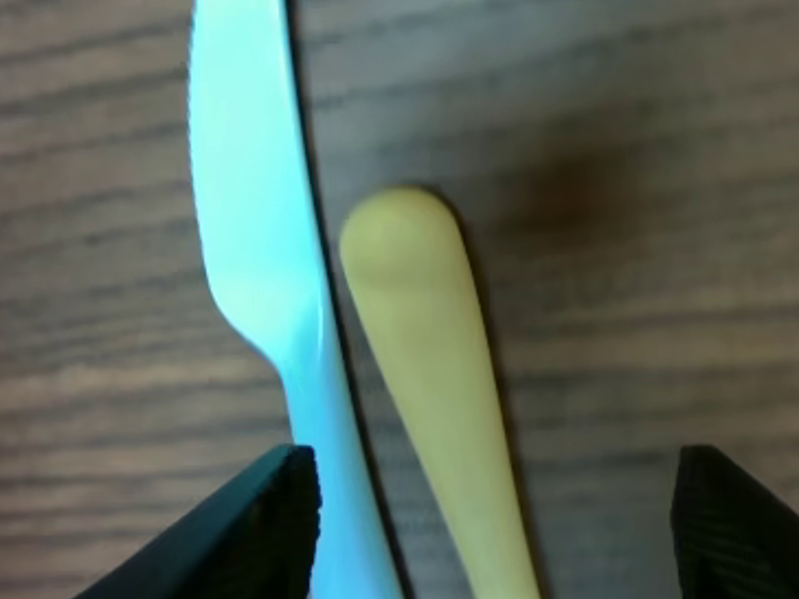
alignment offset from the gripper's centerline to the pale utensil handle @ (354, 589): left by 2.6 cm; down by 5.8 cm
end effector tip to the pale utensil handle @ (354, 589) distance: 7.0 cm
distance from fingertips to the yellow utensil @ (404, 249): 5.2 cm
